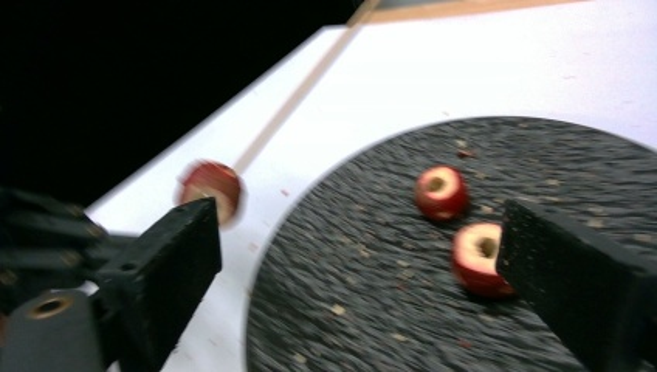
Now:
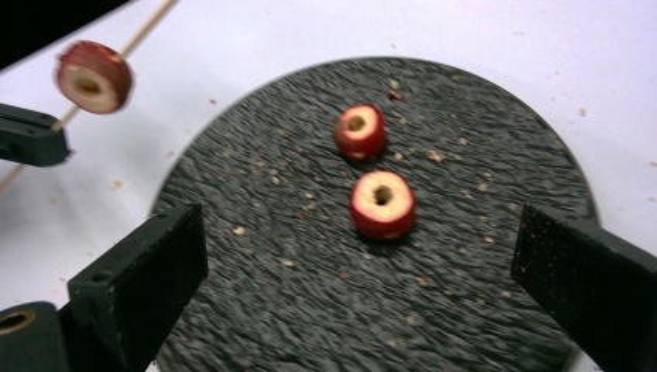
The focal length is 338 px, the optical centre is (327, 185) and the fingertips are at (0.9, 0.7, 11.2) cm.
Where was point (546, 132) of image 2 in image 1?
[649, 155]
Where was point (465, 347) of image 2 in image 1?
out of view
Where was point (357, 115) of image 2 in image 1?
[434, 176]
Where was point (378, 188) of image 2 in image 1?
[480, 240]
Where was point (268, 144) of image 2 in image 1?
[349, 221]
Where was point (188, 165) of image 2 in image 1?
[276, 252]
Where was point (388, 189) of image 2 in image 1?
[491, 240]
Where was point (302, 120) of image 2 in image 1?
[377, 192]
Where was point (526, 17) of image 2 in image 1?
[571, 62]
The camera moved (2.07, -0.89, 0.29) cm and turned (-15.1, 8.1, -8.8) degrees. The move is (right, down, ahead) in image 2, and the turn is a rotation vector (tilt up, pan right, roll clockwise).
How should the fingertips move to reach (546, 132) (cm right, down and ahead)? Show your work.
Same point in image 1: (649, 155)
Lens distortion: small
Corrected for the turn = (649, 155) rotated by (15.1, -8.1, 8.8) degrees = (585, 114)
Parallax in x = 585 - 546 = 39 px
Pixels from centre = 585 - 327 = 258 px
Depth = (focal length * move right - pixels from centre * move ahead) / parallax = (338 * 2.07 - 258 * 0.29) / 39 = (699.66 - 74.82) / 39 = 624.84 / 39 = 16.0 cm
Right of the camera = (x - centre x) * depth / focal length = (546 - 327) * 16.0 / 338 = 10.4 cm
Down from the camera = (y - centre y) * depth / focal length = (132 - 185) * 16.0 / 338 = -2.5 cm
From the fingertips = (right, down, depth) - fingertips = (10.4, -2.5, 16.0) - (0.9, 0.7, 11.2) = (9.5, -3.2, 4.8) cm
Is that point where the fingertips would close? no
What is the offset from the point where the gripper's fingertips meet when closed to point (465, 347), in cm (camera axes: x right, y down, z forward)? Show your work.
Same point in image 1: out of view, so can't triangulate
Depth ≈ 12.3 cm
Right of the camera = (x - centre x) * depth / focal length = (465 - 327) * 12.3 / 338 = 5.0 cm
Down from the camera = (y - centre y) * depth / focal length = (347 - 185) * 12.3 / 338 = 5.9 cm
From the fingertips = (right, down, depth) - fingertips = (5.0, 5.9, 12.3) - (0.9, 0.7, 11.2) = (4.1, 5.2, 1.1) cm
Is that point where the fingertips would close? no
